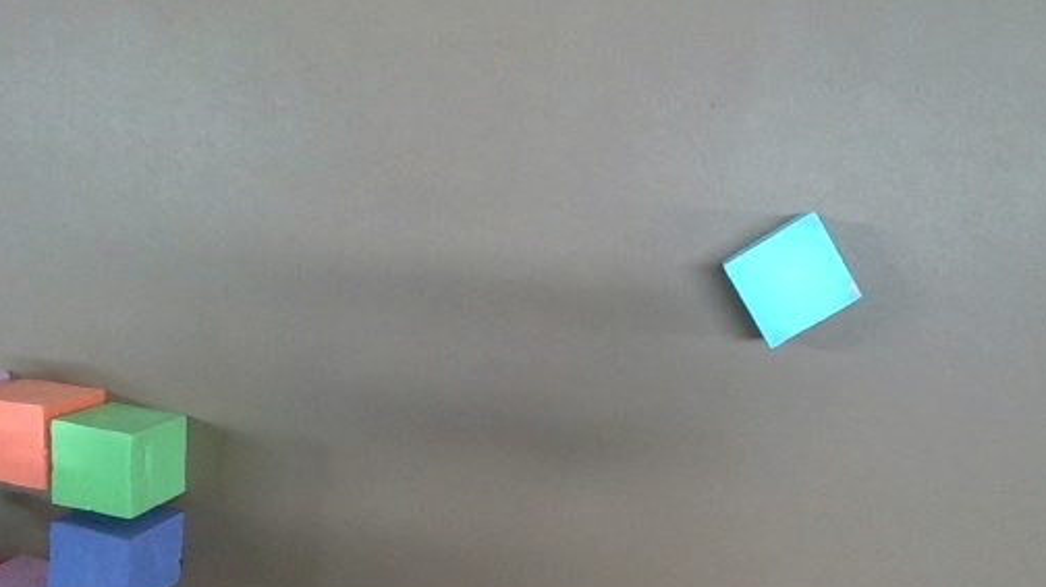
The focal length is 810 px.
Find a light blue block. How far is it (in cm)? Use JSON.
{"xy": [789, 276], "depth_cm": 47.1}
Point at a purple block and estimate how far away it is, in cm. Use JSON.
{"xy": [113, 565], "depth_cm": 54.2}
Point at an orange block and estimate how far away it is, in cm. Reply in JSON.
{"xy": [7, 415], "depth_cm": 53.0}
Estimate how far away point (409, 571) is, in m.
0.591
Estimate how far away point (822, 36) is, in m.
0.497
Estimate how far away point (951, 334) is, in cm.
52.2
